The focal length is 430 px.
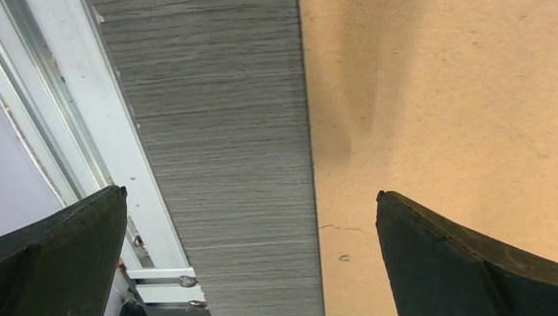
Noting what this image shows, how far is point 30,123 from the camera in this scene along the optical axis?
21.9 cm

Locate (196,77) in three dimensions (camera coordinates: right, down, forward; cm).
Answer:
(-2.9, -2.8, 14.7)

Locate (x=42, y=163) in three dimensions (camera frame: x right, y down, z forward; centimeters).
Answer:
(-13.6, 0.3, 23.8)

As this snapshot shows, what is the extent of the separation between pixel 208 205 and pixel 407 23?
0.372ft

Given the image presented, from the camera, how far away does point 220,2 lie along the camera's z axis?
0.422 feet

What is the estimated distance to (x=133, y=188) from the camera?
0.695 feet

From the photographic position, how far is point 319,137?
0.536ft

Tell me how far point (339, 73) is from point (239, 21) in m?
0.037

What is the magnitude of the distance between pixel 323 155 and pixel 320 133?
0.036 ft

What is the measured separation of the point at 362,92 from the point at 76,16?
10.6 centimetres

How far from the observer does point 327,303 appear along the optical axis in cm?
24.4

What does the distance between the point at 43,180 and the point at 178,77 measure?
5.93 inches

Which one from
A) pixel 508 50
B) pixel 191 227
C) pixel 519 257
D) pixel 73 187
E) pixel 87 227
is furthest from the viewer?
pixel 73 187

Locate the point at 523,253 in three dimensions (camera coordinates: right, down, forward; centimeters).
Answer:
(5.0, 1.9, 9.0)

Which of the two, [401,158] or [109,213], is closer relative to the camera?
[109,213]

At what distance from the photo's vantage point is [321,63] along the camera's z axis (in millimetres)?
141

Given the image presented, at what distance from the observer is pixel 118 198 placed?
13.9cm

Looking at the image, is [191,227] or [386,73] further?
[191,227]

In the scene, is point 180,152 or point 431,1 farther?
point 180,152

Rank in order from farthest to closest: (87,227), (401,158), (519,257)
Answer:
1. (401,158)
2. (87,227)
3. (519,257)

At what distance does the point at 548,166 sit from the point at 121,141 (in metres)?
0.179

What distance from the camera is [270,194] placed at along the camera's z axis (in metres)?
0.186

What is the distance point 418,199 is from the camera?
0.609 ft
